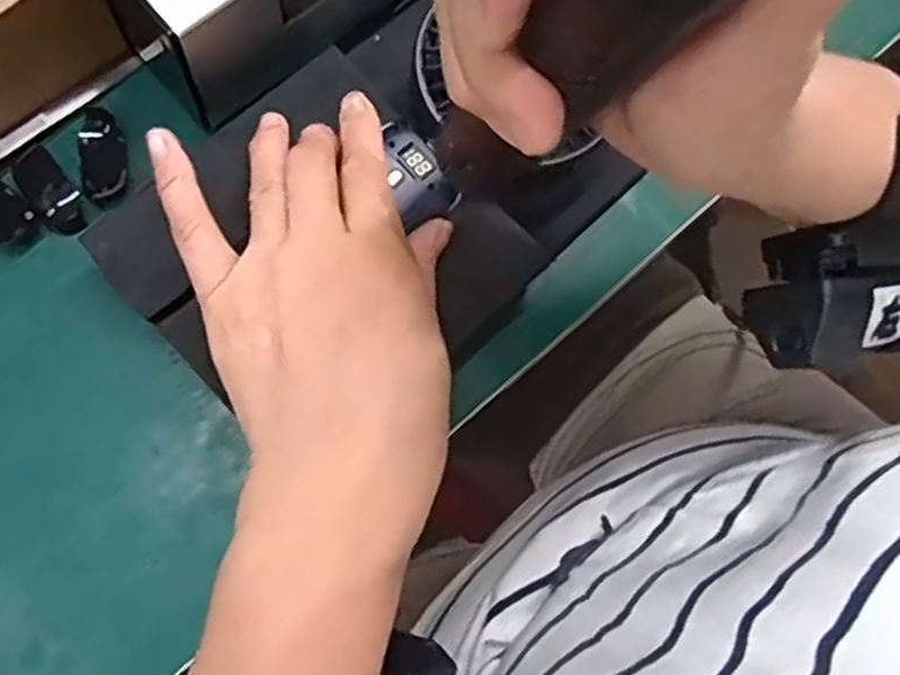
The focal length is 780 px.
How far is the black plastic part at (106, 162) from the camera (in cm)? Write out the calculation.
Endpoints: (98, 106), (108, 205)
Real size ~ 4.4 cm
Apparent size = sqrt((108 - 98)**2 + (205 - 106)**2) = 100 px
Distance = focal length * real size / apparent size = 780 * 4.4 / 100 = 34.3 cm
